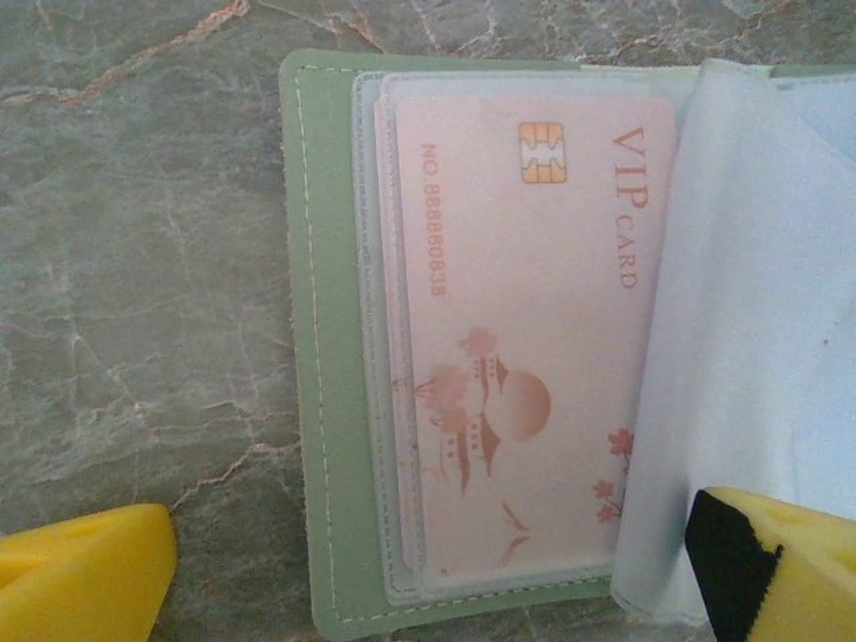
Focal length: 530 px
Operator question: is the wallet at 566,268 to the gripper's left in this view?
no
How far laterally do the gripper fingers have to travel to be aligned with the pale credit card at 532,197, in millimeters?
19 millimeters to the right
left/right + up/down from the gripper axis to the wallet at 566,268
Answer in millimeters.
25 millimeters to the right, then 39 millimeters up
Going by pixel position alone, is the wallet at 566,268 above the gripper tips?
yes
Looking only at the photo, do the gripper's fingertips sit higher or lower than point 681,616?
higher
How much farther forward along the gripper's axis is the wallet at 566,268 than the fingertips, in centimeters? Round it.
2 centimeters
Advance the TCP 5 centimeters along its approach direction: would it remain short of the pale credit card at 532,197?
no
